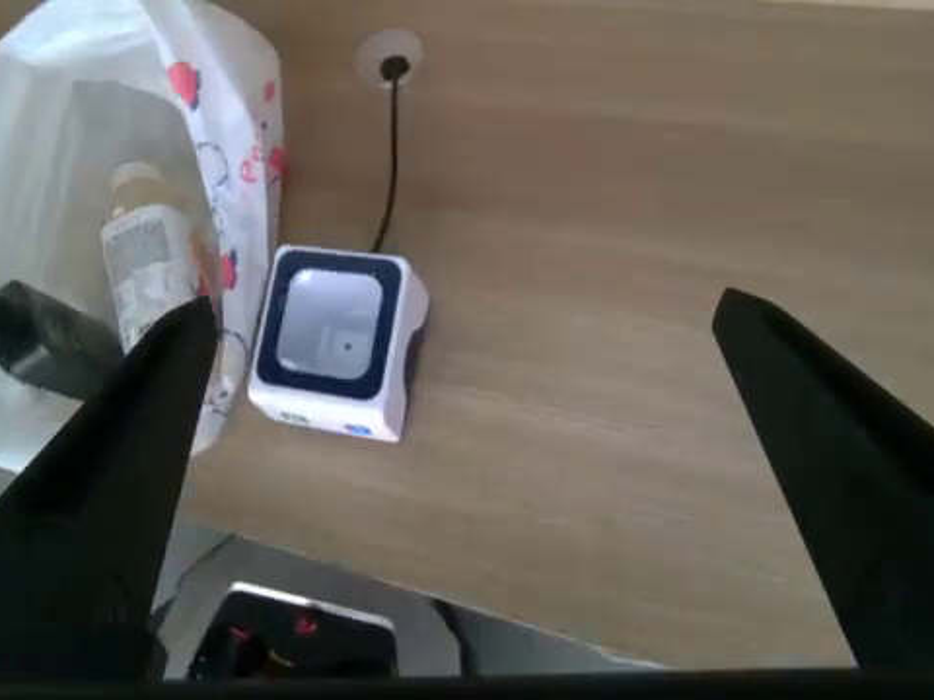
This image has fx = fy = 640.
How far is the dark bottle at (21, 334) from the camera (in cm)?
39.3
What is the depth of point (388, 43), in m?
0.536
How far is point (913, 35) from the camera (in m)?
0.451
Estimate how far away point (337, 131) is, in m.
0.518
